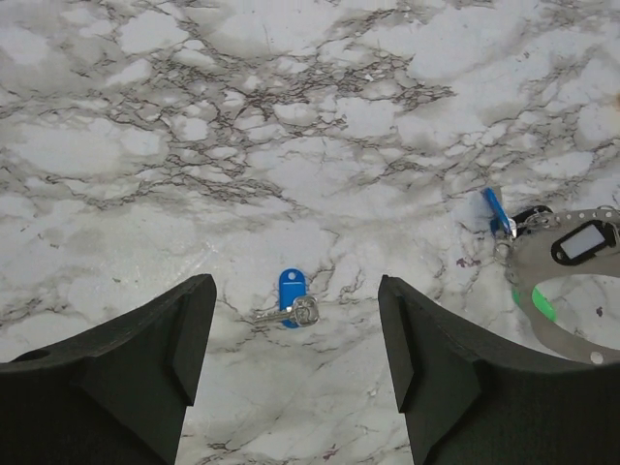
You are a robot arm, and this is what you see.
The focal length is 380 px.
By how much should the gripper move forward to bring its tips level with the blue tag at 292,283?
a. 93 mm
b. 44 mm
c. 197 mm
a.
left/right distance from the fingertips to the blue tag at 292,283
11 mm to the left.
